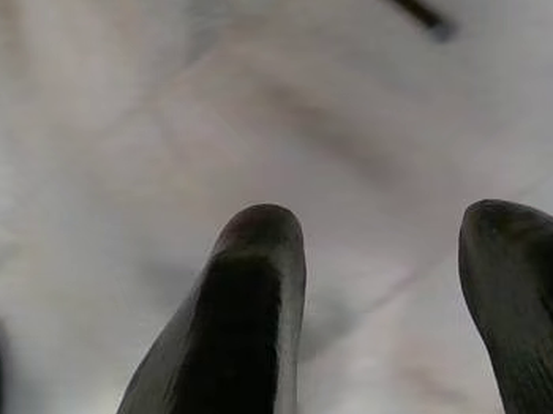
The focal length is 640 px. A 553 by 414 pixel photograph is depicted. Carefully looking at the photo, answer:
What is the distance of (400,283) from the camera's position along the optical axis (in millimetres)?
645

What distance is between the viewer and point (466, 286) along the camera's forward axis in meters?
0.10

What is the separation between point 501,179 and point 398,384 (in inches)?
9.56

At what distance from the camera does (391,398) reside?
626 mm

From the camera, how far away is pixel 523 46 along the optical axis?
72.6 centimetres

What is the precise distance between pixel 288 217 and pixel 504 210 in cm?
3.2

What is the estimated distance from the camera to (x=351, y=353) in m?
0.64

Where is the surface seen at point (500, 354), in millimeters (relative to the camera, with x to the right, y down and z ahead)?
(29, 19, 83)

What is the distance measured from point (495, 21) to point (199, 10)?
0.34 m

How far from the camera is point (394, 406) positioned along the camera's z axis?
24.60 inches

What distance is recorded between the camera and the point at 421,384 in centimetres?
62.6

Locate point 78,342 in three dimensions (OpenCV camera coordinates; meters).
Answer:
(-0.197, 0.135, 0.657)

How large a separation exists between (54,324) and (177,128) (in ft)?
0.77

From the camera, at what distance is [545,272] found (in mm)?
70

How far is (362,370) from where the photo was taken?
63.3 centimetres

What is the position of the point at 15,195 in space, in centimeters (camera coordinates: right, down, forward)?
(-27.2, -1.3, 68.6)
